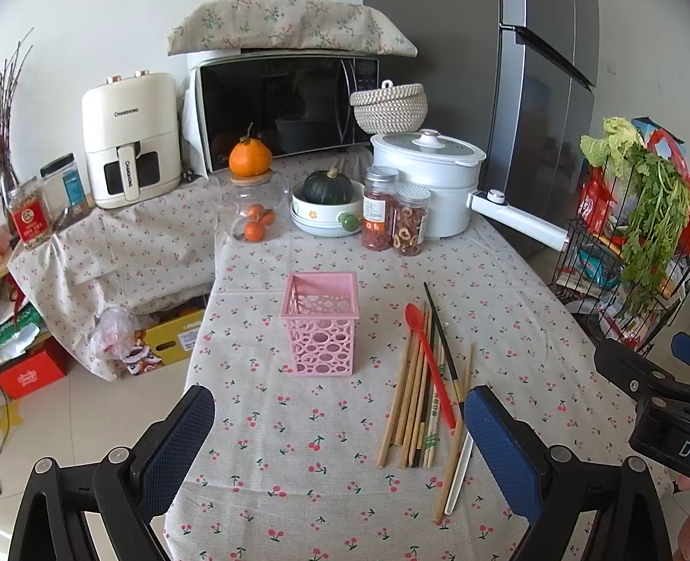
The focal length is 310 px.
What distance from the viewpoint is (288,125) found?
654mm

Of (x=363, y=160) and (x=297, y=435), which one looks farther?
(x=363, y=160)

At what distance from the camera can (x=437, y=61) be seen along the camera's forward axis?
707mm

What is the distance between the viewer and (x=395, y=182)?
1.677 ft

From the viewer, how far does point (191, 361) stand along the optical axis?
14.44 inches

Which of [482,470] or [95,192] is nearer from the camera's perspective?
[482,470]

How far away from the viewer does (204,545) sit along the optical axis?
0.180 m

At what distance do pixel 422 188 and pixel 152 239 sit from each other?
1.919 ft

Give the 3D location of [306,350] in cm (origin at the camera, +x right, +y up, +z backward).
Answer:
(-4.2, -7.6, -33.0)

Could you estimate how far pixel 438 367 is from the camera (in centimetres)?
36.2

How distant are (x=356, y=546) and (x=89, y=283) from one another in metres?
0.722

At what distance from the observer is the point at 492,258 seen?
0.576 m

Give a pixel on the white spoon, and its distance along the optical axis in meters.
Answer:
[457,481], 0.243 meters

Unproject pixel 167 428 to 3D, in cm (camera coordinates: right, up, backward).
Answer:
(-5.4, -4.4, -7.5)

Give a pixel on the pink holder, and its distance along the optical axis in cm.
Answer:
(321, 325), 31.1 cm

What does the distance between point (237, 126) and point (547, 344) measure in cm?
70.7

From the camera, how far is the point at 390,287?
0.494 meters

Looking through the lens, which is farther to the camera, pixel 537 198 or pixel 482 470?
pixel 537 198

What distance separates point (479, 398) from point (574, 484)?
0.162 feet
